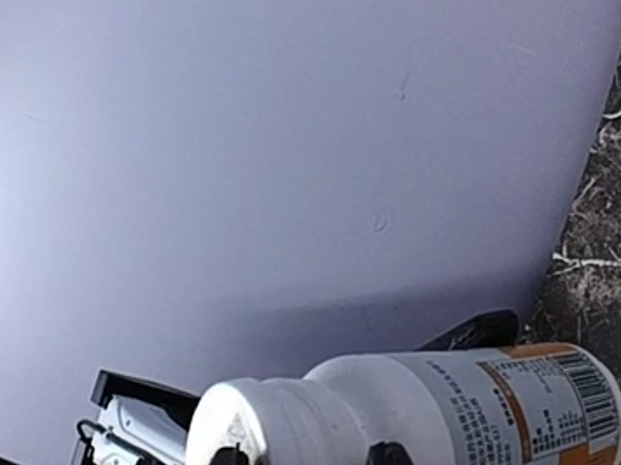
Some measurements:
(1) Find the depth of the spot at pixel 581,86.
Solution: 0.639 m from the camera.
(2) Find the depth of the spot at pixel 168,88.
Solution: 0.587 m from the camera.
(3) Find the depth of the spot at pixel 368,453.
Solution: 0.092 m from the camera.
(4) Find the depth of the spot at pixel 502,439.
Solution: 0.111 m from the camera.
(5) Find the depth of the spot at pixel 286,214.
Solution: 0.629 m from the camera.
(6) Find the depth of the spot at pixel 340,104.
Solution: 0.612 m from the camera.
